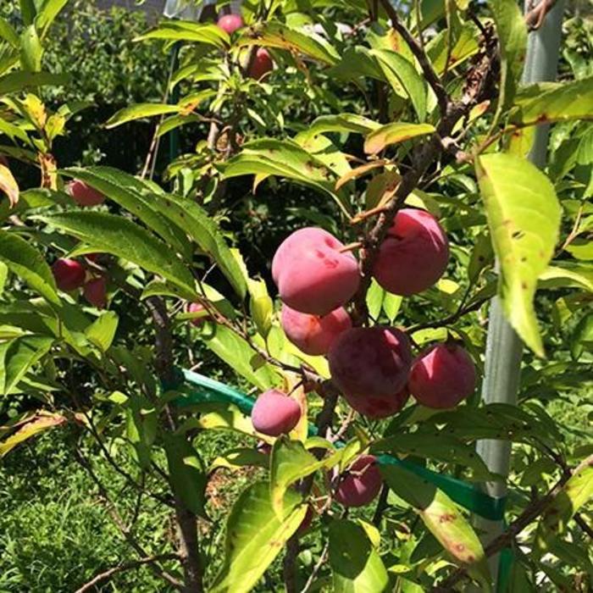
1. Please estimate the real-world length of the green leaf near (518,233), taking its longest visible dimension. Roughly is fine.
81 mm.
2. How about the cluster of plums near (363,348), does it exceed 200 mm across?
No.
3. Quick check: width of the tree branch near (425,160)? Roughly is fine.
10 mm.
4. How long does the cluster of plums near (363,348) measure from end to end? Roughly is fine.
158 mm.
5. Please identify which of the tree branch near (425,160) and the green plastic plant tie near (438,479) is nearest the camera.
The tree branch.
